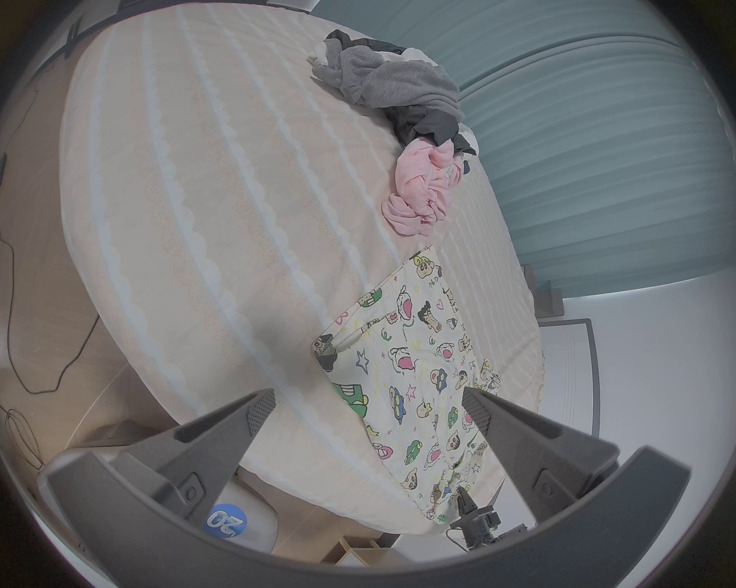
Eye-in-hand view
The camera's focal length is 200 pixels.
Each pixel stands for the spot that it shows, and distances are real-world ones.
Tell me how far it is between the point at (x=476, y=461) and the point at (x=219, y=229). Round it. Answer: 0.73 meters
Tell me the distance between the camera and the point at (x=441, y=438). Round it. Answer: 0.33 meters
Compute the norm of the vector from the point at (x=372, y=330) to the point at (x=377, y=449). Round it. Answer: 0.16 meters
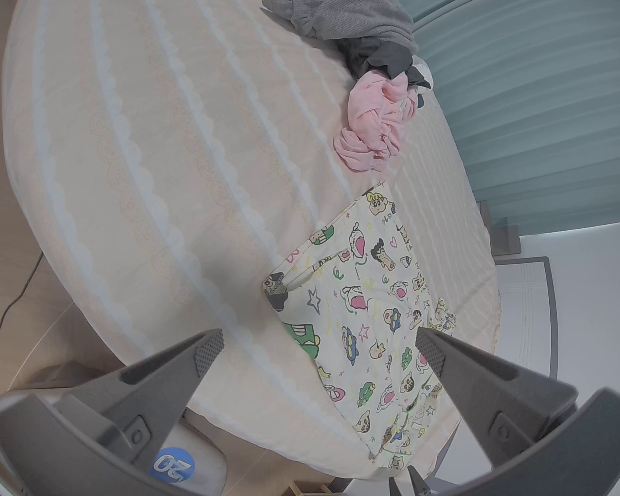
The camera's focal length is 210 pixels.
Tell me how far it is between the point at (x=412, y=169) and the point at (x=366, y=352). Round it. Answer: 0.44 meters
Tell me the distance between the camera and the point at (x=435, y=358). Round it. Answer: 0.07 meters
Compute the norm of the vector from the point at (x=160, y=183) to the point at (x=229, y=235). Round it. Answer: 0.08 meters
